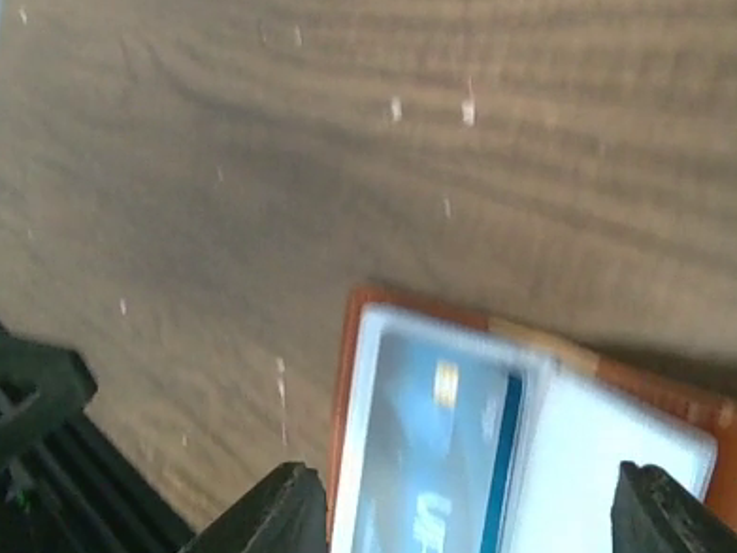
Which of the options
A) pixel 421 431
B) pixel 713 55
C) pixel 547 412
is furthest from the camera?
pixel 421 431

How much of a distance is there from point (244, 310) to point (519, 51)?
0.161 metres

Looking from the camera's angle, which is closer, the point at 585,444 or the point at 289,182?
the point at 585,444

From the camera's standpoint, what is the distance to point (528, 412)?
19.4 centimetres

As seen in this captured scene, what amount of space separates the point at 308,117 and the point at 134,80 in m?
0.155

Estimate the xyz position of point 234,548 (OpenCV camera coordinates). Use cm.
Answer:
(-1.2, 2.5, 7.2)

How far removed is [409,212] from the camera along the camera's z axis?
24.3 cm

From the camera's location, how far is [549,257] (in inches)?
7.94

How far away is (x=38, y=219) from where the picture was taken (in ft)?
1.610

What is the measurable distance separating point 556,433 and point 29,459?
1.244ft

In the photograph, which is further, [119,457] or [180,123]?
[119,457]

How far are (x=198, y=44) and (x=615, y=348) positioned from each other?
0.824 ft

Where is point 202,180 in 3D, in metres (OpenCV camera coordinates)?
(-0.074, -0.044, 0.342)

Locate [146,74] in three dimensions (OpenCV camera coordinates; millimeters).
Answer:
(-113, -104, 388)

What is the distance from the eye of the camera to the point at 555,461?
18.3 centimetres

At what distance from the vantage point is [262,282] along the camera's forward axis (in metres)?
0.305

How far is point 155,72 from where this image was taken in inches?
14.96

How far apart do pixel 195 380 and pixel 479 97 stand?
19.2cm

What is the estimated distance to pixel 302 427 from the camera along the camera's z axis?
0.283m

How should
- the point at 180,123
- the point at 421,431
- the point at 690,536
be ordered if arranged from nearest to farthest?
1. the point at 690,536
2. the point at 421,431
3. the point at 180,123

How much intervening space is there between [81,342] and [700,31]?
36.9cm

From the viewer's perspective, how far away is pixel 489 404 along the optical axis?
202 millimetres

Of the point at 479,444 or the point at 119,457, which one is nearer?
the point at 479,444
